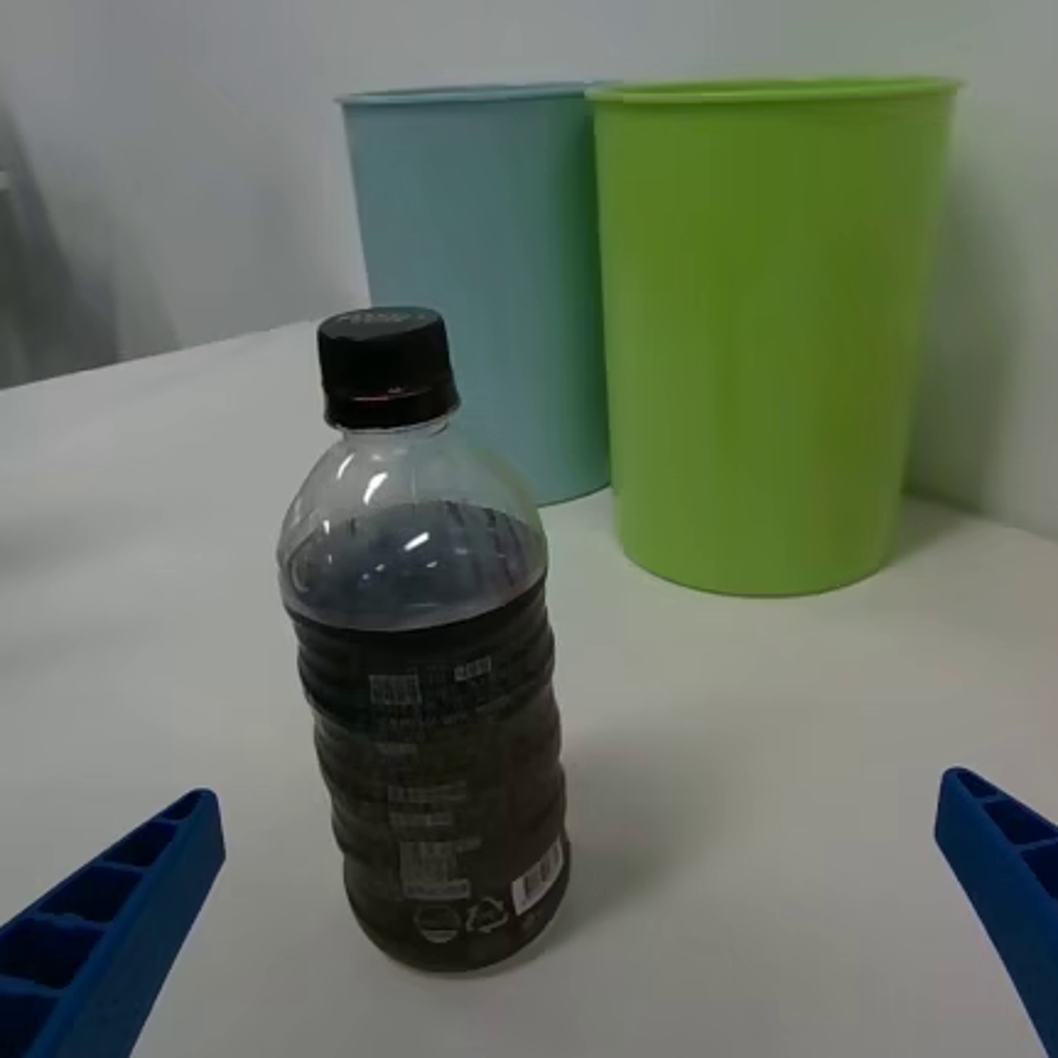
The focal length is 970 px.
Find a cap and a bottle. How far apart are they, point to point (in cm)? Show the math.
Cap: at (364, 366), depth ~ 21.5 cm
Bottle: at (413, 595), depth ~ 22.3 cm
Difference in the image plane ~ 5.2 cm
Depth difference = 22.3 - 21.5 = 0.8 cm
Total distance = sqrt(difference in the image plane**2 + depth difference**2) = sqrt(5.2**2 + 0.8**2) = 5.3 cm
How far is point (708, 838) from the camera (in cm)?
32.4
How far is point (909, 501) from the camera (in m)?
0.552
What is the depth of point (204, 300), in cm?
125.7
